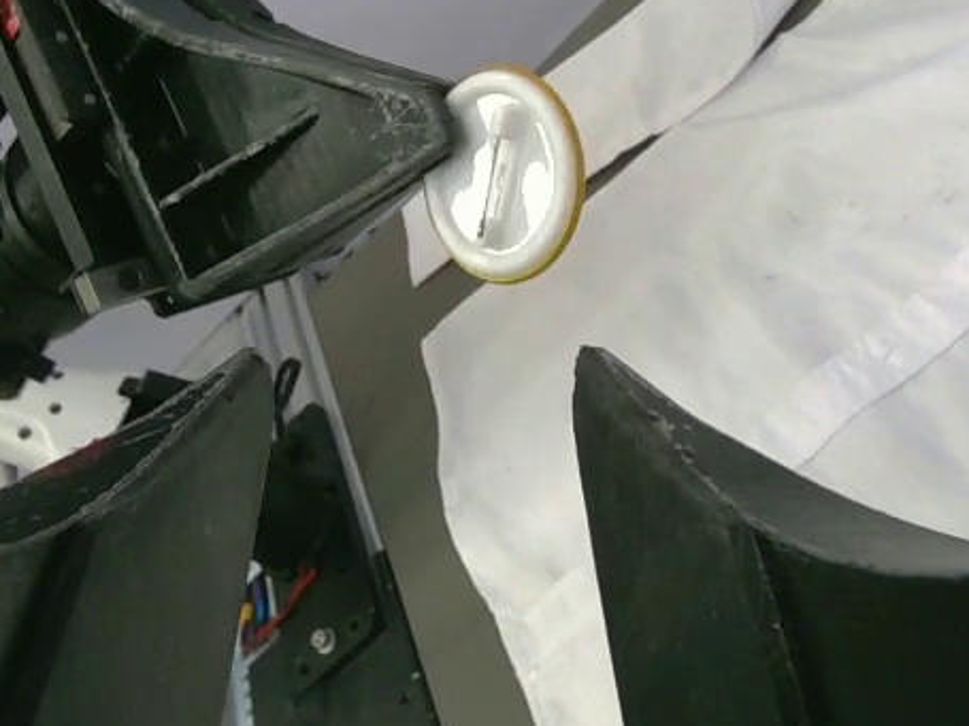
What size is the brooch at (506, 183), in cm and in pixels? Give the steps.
Actual size ~ 4.1 cm
Endpoints: (480, 278), (536, 74)
Apparent size = sqrt((536 - 480)**2 + (278 - 74)**2) = 212 px
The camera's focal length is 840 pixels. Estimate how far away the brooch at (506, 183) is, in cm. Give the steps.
Depth = focal length * actual size / apparent size = 840 * 4.1 / 212 = 16.2 cm
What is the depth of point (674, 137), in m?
0.514
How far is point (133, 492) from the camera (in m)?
0.084
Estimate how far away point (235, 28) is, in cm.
20.3
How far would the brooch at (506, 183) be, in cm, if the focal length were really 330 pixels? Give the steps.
Depth = focal length * actual size / apparent size = 330 * 4.1 / 212 = 6.4 cm
